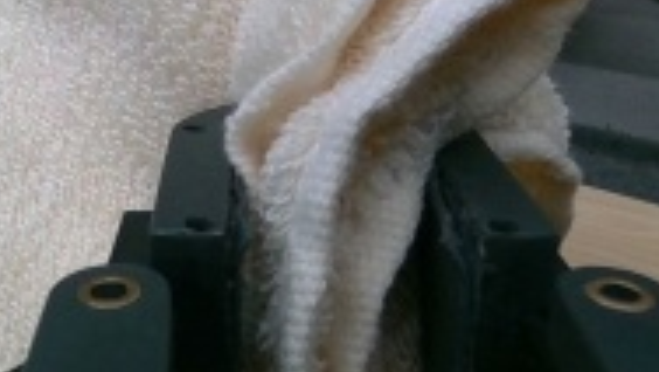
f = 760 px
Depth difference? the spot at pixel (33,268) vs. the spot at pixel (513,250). 3.0 cm
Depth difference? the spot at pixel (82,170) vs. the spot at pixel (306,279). 3.1 cm
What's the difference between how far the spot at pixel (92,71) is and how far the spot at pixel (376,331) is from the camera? 2.9 cm
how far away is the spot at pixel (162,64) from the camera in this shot 10.0 cm
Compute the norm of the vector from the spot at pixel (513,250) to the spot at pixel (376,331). 1.7 cm
